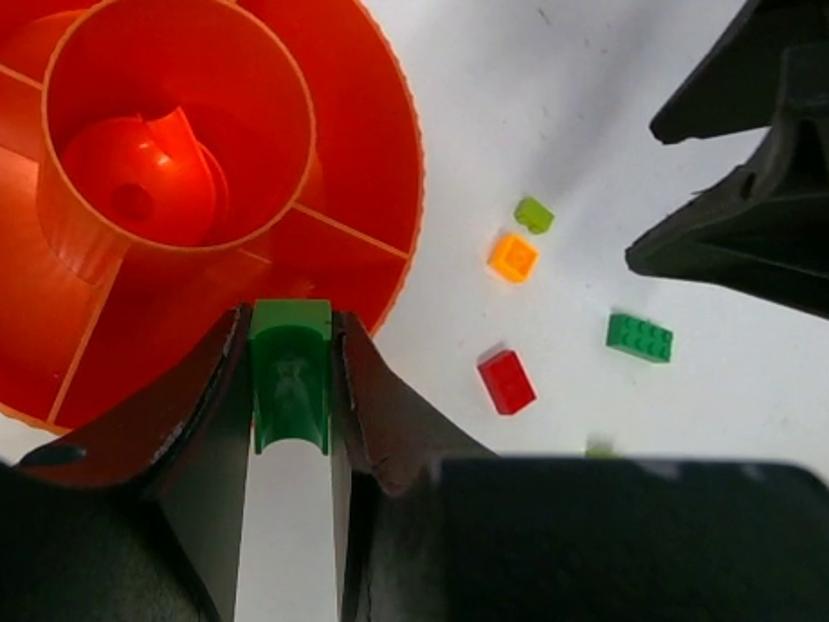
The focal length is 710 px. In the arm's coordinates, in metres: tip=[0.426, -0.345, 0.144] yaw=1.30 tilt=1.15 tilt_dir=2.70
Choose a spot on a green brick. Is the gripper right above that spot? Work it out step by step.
Green brick: at (291, 379)
Where the gripper would land: (292, 322)
Gap right in the picture ≈ -0.005 m
Gap up in the picture ≈ -0.013 m
Picture right, in the arm's axes = (cos(yaw), sin(yaw)) = (cos(1.30), sin(1.30)) = (0.267, 0.964)
Picture up, in the arm's axes = (-sin(yaw), cos(yaw)) = (-0.964, 0.267)
Move = gap right × picture right + gap up × picture up = -0.005 × (0.267, 0.964) + (-0.013) × (-0.964, 0.267) = (0.011, -0.008) m
Goal = tip + move = (0.426, -0.345) + (0.011, -0.008) = (0.437, -0.353) m
Distance to move = √(0.011² + (-0.008)²) = 0.014 m
Lined up (within 0.02 m)? 0.014 < 0.02, so yes
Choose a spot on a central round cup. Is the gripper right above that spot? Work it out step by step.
Central round cup: at (179, 109)
Where the gripper would land: (292, 322)
Gap right in the picture ≈ -0.017 m
Gap up in the picture ≈ 0.073 m
Picture right, in the arm's axes = (cos(yaw), sin(yaw)) = (cos(1.30), sin(1.30)) = (0.267, 0.964)
Picture up, in the arm's axes = (-sin(yaw), cos(yaw)) = (-0.964, 0.267)
Move = gap right × picture right + gap up × picture up = -0.017 × (0.267, 0.964) + 0.073 × (-0.964, 0.267) = (-0.075, 0.003) m
Goal = tip + move = (0.426, -0.345) + (-0.075, 0.003) = (0.351, -0.342) m
Distance to move = √((-0.075)² + 0.003²) = 0.075 m
Lined up (within 0.02 m)? 0.075 ≥ 0.02, so no
